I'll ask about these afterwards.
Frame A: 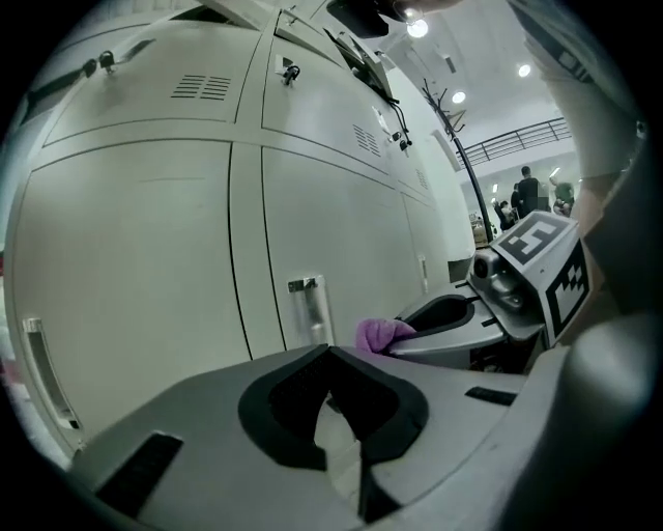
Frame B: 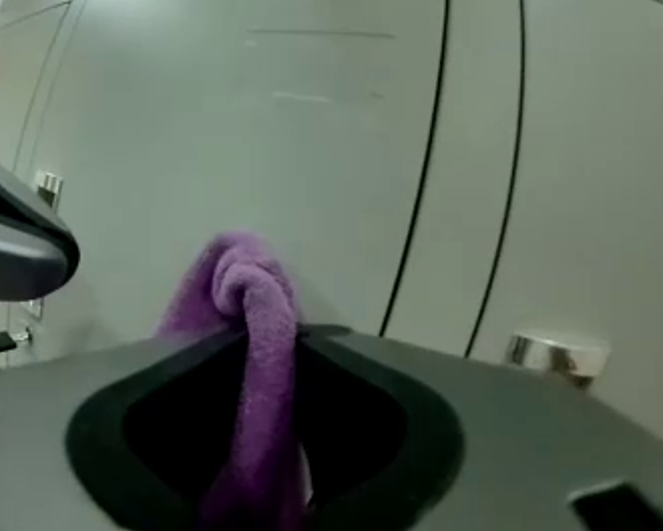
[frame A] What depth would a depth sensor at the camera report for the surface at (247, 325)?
I'd say 0.114 m.
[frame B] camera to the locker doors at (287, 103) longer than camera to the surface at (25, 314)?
No
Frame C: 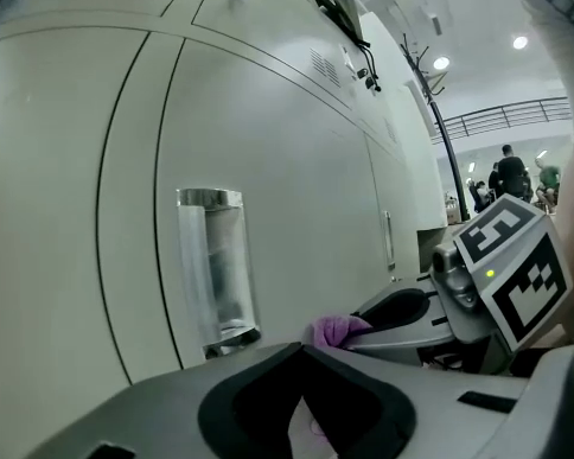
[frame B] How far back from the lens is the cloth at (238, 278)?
The depth is 0.109 m.
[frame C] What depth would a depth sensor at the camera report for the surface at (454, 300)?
0.085 m or so.
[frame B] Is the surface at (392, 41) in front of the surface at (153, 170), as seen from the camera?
Yes
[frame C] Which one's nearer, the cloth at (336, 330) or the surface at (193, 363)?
It looks like the surface at (193, 363) is nearer.
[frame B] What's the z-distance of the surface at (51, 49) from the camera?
0.138 m.
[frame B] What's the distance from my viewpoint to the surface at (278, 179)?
Maybe 0.115 m.
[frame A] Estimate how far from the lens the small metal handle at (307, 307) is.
Roughly 0.150 m from the viewpoint.
